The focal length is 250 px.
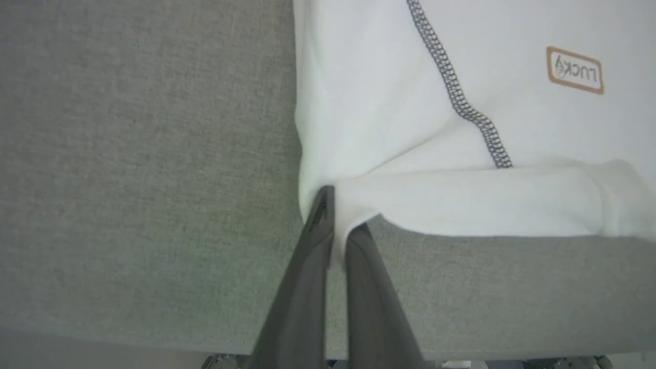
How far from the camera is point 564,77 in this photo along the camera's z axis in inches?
5.75

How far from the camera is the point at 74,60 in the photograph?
0.105 meters

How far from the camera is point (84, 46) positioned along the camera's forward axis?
0.106 m

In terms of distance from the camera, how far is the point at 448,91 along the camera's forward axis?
0.448ft

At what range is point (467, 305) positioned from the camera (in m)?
0.141

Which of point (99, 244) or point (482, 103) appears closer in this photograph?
point (99, 244)

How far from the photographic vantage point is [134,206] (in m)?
0.114

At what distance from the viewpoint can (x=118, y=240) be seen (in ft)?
0.370

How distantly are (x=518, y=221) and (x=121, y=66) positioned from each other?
0.213m

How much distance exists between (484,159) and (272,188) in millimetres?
114

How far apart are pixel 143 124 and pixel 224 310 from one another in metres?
0.094

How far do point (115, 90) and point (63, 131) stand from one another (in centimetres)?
3.0

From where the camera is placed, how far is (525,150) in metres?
0.140

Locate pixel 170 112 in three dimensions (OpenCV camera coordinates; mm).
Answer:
(-70, -28, 112)

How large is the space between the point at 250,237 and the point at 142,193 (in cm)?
5.3

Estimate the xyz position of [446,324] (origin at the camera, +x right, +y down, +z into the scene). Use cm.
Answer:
(6.9, 8.6, 14.1)

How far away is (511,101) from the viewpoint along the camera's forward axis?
0.141 metres

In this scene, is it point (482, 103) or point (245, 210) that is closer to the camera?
point (245, 210)

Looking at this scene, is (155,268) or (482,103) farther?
(482,103)

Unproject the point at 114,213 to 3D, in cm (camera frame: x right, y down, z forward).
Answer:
(-9.7, 1.8, 11.2)

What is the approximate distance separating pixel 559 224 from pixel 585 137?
2.20 inches
